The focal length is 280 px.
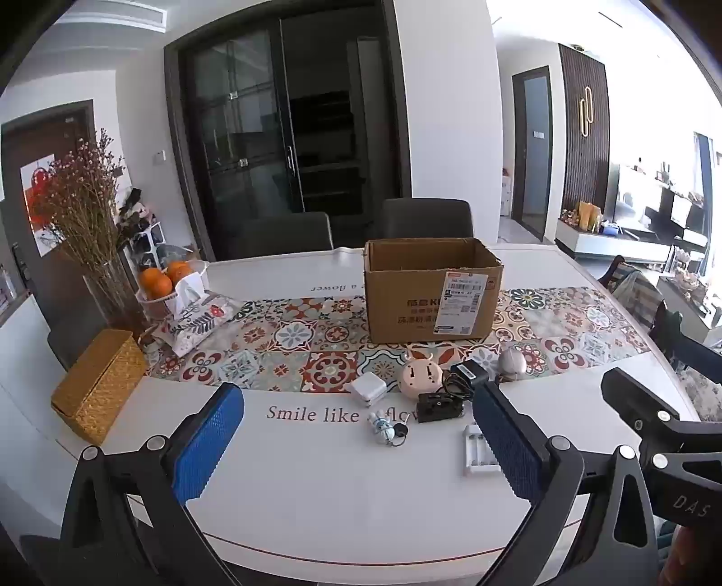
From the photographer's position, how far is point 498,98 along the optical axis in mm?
1162

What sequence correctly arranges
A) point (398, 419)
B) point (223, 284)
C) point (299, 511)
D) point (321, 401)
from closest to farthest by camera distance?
point (299, 511), point (398, 419), point (321, 401), point (223, 284)

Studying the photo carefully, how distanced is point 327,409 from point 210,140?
1979 millimetres

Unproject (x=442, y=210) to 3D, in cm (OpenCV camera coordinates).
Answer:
(33.3, -37.7, 100.8)

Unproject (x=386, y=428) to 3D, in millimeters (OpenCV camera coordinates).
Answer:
(38, 164, 346)

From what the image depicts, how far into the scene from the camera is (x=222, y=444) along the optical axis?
3.34 inches

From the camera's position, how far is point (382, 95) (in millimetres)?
1386

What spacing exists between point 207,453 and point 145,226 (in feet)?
7.283

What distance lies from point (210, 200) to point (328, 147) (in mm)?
944

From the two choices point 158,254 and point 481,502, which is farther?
point 158,254

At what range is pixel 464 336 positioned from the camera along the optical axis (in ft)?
1.643

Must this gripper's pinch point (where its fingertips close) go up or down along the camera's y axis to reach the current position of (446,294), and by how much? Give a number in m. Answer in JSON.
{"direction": "up", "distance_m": 0.055}

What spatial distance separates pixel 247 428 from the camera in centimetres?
38.6

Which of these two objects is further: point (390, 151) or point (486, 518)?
point (390, 151)

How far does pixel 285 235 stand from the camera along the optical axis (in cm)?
98.0

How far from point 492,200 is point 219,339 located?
171.8cm

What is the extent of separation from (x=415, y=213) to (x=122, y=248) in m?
2.094

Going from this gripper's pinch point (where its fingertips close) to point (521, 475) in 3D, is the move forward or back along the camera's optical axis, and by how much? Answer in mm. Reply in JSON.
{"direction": "back", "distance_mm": 67}

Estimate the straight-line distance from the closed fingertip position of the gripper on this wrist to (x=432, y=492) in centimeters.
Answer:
26.7

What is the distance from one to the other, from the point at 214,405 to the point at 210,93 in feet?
7.026

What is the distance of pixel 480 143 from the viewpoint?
1.354 meters

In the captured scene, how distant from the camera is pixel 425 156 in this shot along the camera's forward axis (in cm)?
144.0

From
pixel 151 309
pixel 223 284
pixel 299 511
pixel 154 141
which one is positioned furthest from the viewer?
pixel 154 141

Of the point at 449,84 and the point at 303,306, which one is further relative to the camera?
the point at 449,84

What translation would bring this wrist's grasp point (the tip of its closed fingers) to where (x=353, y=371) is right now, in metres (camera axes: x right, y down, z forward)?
(-0.007, 0.078, 0.344)

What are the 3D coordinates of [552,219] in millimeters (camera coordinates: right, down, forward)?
(2132, -954, 2385)

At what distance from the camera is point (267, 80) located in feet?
4.149
